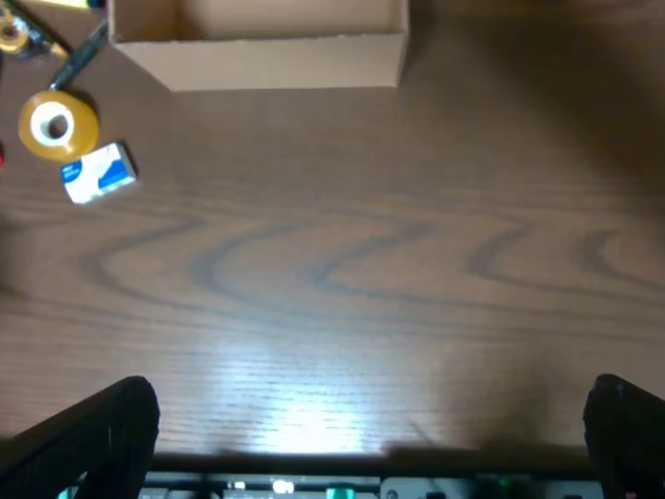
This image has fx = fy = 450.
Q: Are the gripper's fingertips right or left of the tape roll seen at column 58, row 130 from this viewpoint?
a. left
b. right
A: b
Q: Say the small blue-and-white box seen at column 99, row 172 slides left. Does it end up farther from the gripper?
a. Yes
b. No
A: a
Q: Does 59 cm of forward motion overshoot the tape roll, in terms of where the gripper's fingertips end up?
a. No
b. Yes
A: b
